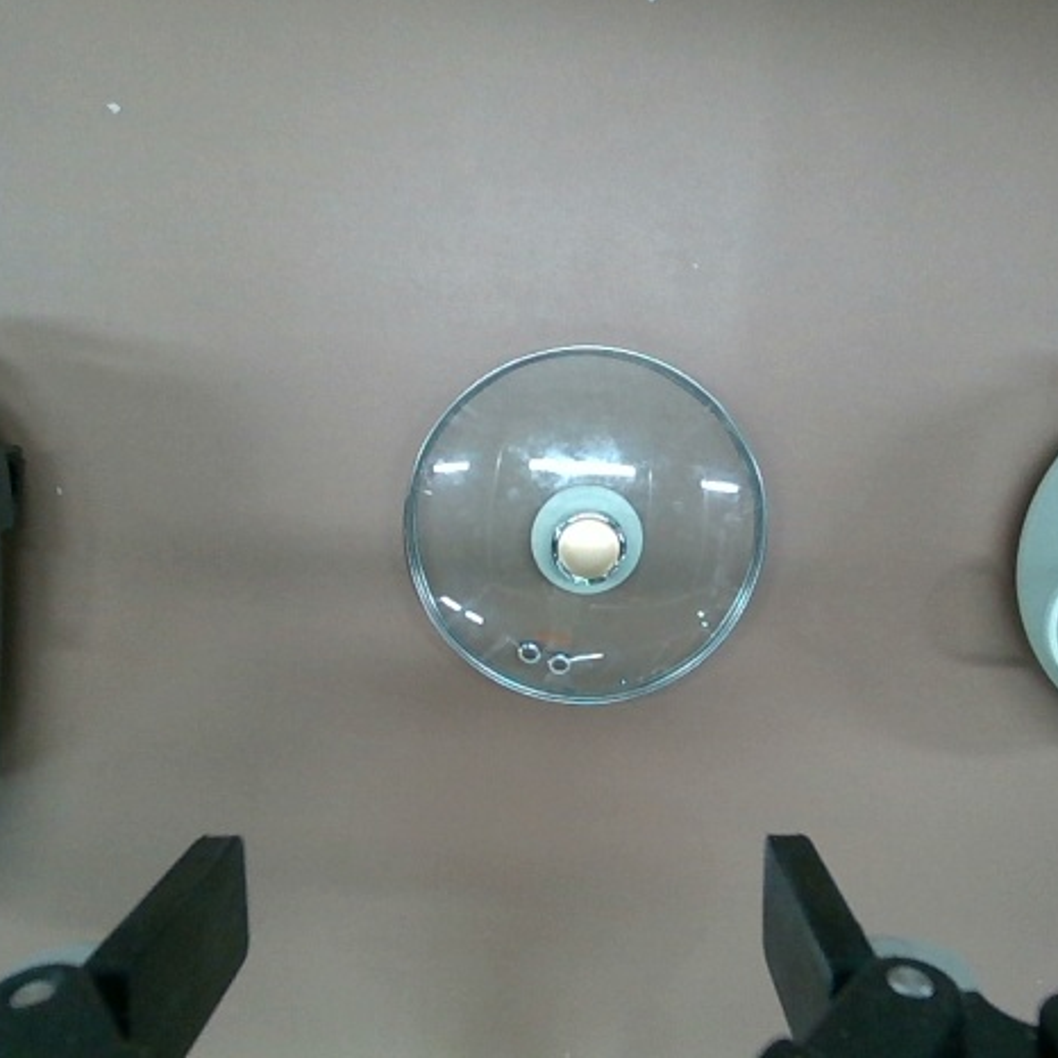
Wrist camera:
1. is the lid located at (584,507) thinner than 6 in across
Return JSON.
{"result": false}
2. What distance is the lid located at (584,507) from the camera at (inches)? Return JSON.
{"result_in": 21.8}
